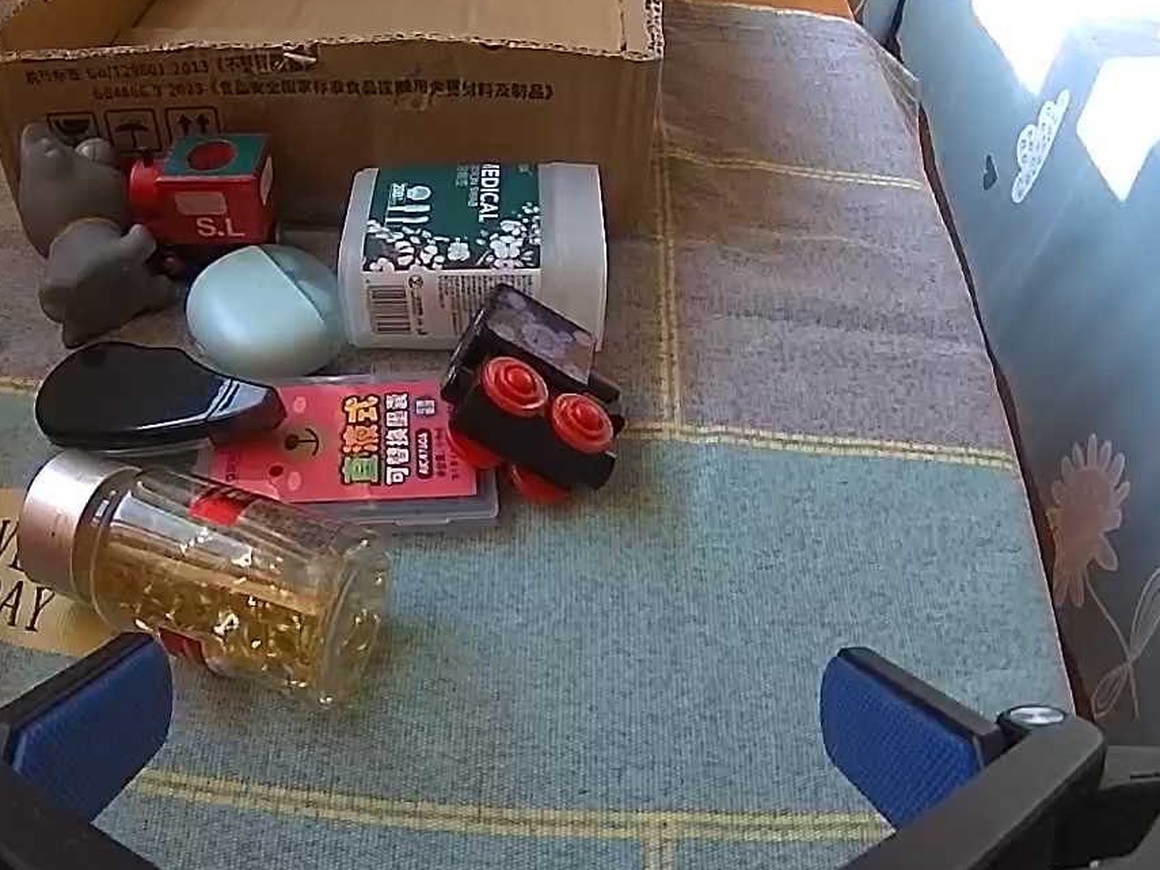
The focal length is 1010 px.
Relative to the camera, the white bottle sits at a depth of 30.7 centimeters.
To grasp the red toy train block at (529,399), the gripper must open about 5.1 centimeters.
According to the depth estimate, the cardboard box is 46.9 centimeters from the camera.
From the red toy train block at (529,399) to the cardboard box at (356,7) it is 29.2 centimeters.
